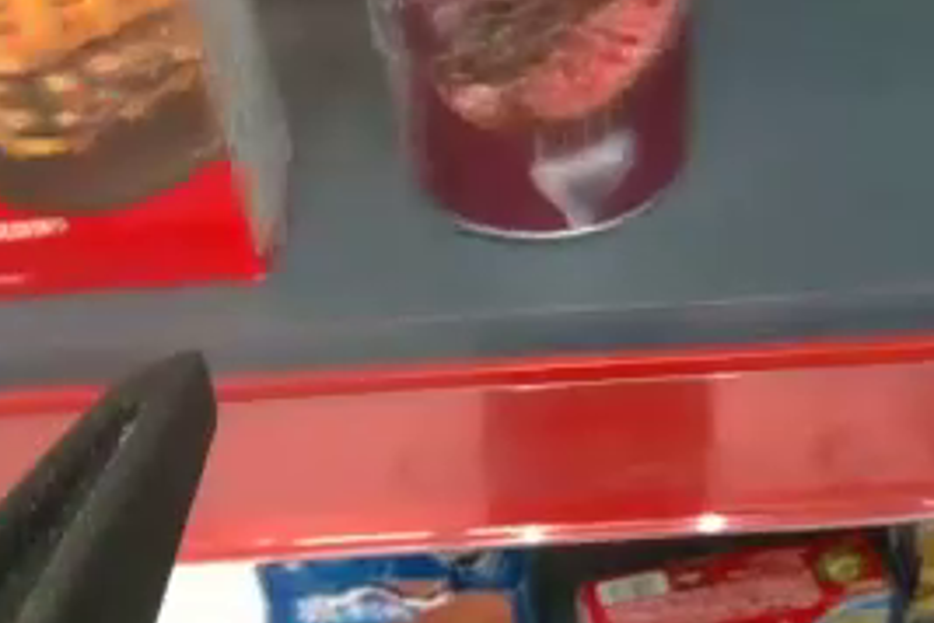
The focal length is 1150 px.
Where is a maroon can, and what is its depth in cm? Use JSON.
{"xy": [536, 19], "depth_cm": 19.5}
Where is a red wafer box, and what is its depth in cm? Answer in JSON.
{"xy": [8, 68], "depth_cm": 18.6}
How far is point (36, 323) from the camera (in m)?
0.217
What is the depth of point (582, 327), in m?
0.218
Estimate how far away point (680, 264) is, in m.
0.226
